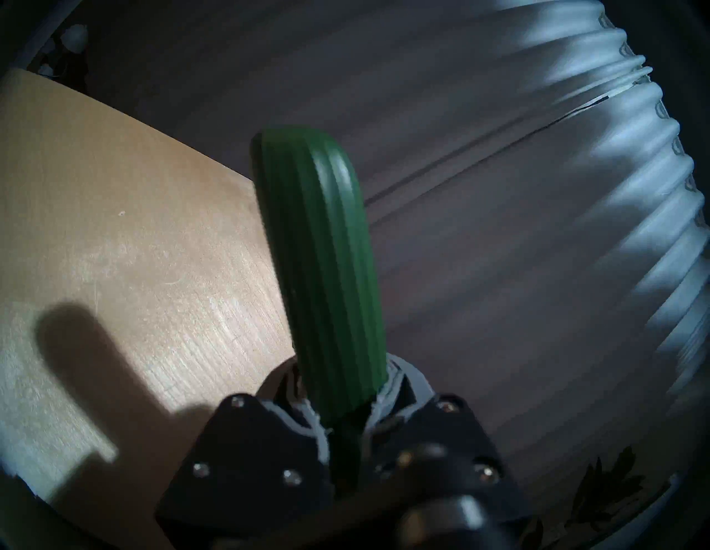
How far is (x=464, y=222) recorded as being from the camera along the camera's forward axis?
39.76 inches

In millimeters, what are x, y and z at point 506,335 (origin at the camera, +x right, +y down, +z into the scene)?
(636, 252, 1053)

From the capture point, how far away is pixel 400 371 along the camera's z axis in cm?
9.9

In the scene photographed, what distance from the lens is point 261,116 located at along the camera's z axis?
0.973 metres

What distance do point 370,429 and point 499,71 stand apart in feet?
4.414

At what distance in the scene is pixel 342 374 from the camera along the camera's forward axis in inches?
3.18

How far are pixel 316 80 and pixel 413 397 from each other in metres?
1.173

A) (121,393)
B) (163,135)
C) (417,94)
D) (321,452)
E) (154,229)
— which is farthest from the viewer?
(417,94)

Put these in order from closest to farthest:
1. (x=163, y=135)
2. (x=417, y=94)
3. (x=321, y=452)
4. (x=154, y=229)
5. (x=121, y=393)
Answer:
(x=321, y=452) → (x=121, y=393) → (x=154, y=229) → (x=163, y=135) → (x=417, y=94)

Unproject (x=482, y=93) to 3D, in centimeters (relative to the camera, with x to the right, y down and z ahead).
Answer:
(51.2, -70.0, 94.5)

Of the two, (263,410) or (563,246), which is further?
(563,246)

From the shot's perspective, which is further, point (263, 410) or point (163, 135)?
point (163, 135)

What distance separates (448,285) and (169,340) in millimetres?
1017

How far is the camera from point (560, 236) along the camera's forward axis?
3.293ft

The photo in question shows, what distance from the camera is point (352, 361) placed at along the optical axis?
0.081 m

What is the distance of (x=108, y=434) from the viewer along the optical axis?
0.076m

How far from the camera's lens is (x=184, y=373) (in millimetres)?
128

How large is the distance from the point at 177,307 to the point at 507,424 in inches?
54.14

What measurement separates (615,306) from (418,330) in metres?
0.922

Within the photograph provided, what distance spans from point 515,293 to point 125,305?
1.198 m

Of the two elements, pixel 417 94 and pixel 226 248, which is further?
pixel 417 94

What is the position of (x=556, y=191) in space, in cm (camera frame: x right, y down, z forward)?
(83.4, -33.3, 98.7)

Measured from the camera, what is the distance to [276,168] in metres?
0.064
